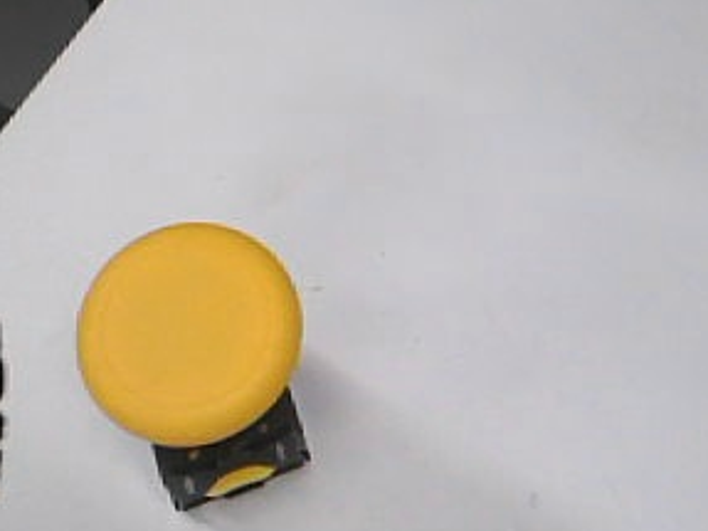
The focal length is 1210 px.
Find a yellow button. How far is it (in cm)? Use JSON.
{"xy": [191, 324], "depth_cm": 20.5}
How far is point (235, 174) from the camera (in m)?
0.304
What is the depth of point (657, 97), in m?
0.328
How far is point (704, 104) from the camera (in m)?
0.328
